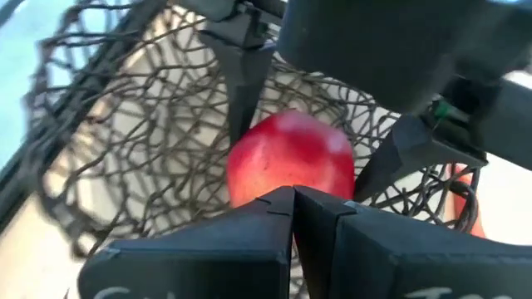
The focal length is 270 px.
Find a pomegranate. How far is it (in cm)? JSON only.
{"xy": [286, 158], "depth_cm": 15.2}
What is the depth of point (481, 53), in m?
0.065
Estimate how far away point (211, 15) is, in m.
0.130
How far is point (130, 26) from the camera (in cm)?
31.8
